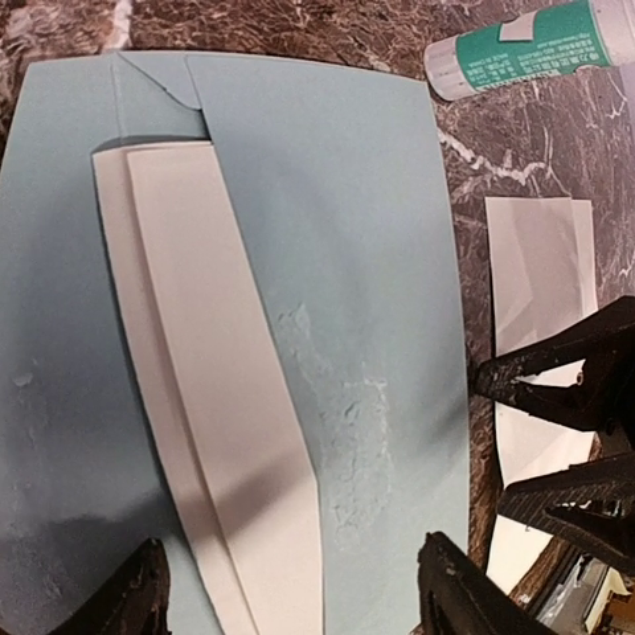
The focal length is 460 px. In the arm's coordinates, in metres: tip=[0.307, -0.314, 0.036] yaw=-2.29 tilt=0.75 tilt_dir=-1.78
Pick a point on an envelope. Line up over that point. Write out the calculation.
Envelope: at (327, 148)
Spot straight below the gripper: (253, 530)
Gap right in the image ≈ 0.027 m
Gap up in the image ≈ 0.097 m
Image right, in the arm's axes = (cos(yaw), sin(yaw)) = (cos(-2.29), sin(-2.29)) = (-0.659, -0.752)
Image up, in the arm's axes = (-sin(yaw), cos(yaw)) = (0.752, -0.659)
Move = gap right × image right + gap up × image up = 0.027 × (-0.659, -0.752) + 0.097 × (0.752, -0.659) = (0.055, -0.084) m
New position = tip + move = (0.307, -0.314) + (0.055, -0.084) = (0.362, -0.398) m
Length of the move = √(0.055² + (-0.084)²) = 0.100 m
Lined up before moving (within 0.02 m)? 0.100 ≥ 0.02, so no
